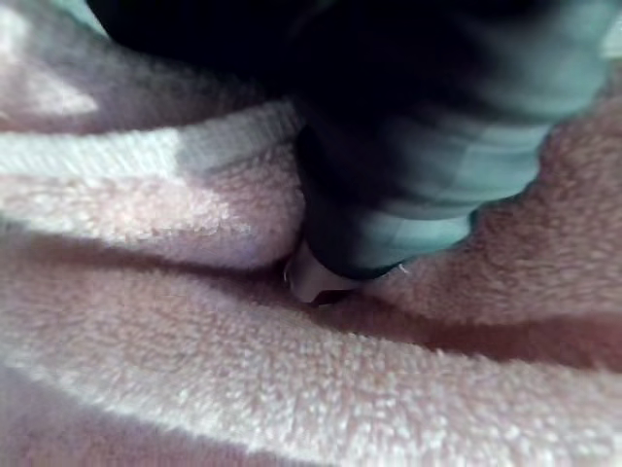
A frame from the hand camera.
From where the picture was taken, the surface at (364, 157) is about 6.9 cm away.
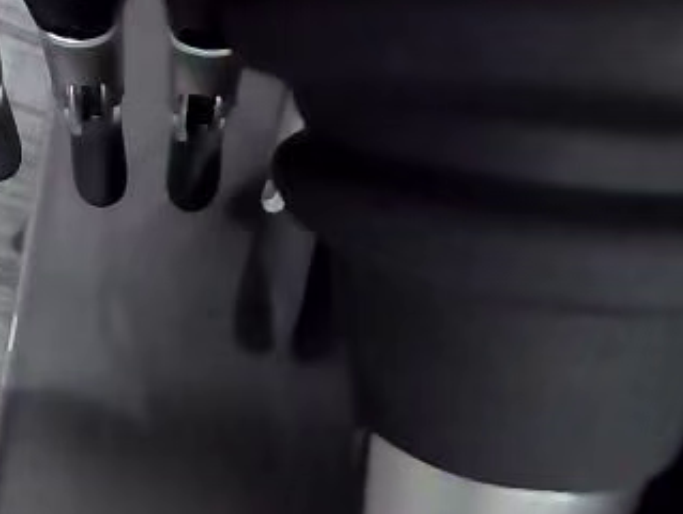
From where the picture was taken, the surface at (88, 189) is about 14.9 cm away.
